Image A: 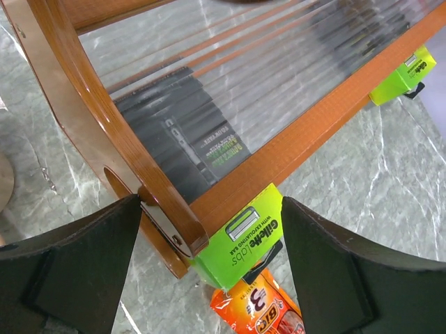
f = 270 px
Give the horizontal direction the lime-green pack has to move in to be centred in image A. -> Left.
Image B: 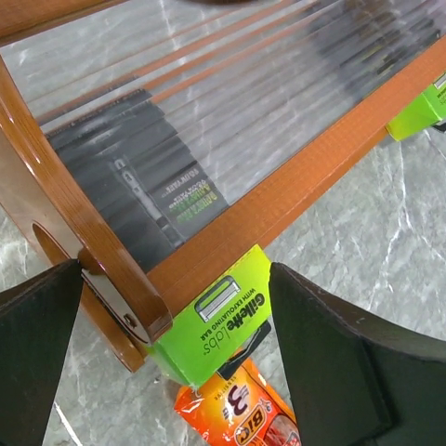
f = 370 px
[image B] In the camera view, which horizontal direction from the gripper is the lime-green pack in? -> Right.
